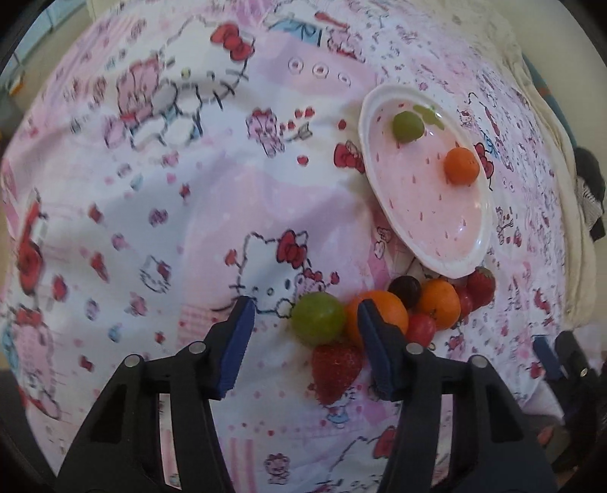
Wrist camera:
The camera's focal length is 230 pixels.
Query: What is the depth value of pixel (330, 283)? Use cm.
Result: 14.7 cm
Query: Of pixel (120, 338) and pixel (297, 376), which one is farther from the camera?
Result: Pixel (297, 376)
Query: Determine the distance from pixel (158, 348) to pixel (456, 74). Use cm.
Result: 53.5 cm
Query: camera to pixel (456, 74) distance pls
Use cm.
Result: 27.0 cm
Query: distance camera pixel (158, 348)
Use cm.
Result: 10.2 cm
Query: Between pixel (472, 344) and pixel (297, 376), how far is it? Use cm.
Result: 19.6 cm
